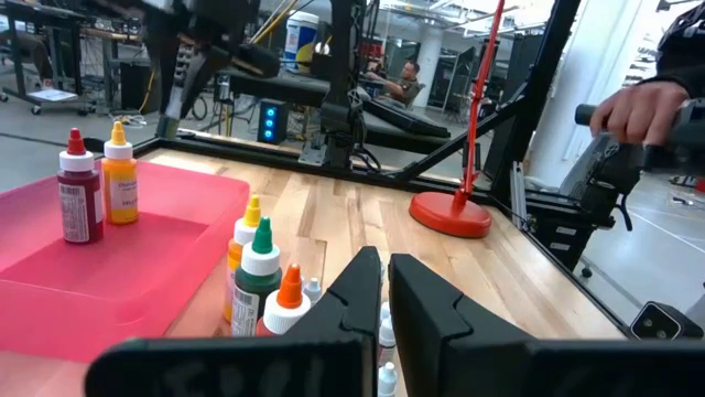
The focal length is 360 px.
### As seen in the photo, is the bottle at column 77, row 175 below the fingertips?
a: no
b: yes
a

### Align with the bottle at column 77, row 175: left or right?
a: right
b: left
b

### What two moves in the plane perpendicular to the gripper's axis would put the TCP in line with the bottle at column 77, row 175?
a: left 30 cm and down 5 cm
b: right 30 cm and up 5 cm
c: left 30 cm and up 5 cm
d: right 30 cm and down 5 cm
a

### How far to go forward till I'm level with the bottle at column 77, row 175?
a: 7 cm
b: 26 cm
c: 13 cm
b

